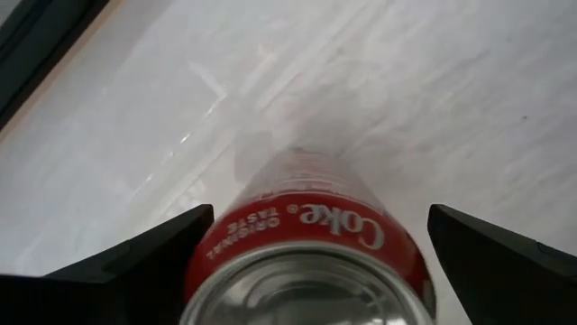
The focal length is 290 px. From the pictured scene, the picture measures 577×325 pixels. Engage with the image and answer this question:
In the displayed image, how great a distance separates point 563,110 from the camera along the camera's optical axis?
0.16m

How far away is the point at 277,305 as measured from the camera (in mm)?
64

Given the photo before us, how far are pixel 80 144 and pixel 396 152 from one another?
0.19 meters

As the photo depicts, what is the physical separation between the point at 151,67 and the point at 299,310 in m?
0.16

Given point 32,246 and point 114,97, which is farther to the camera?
point 32,246

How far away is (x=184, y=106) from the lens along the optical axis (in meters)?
0.17

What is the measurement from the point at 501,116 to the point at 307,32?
0.12 meters

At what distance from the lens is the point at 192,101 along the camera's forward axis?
0.17 meters

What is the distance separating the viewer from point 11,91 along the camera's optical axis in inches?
6.73

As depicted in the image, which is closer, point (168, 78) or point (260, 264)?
point (260, 264)

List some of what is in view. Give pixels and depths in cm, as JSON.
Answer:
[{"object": "red Coke can", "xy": [306, 225], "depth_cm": 6.3}]

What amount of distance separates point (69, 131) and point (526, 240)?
9.01 inches

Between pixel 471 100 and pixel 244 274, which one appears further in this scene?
pixel 471 100

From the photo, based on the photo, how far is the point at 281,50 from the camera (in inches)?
6.47

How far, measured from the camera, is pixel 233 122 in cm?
17.3

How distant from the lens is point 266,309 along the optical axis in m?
0.06

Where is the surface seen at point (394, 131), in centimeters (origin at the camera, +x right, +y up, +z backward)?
(6.0, 2.0, -16.9)

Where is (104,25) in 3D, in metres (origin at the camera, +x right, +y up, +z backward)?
(-0.109, 0.081, -0.168)
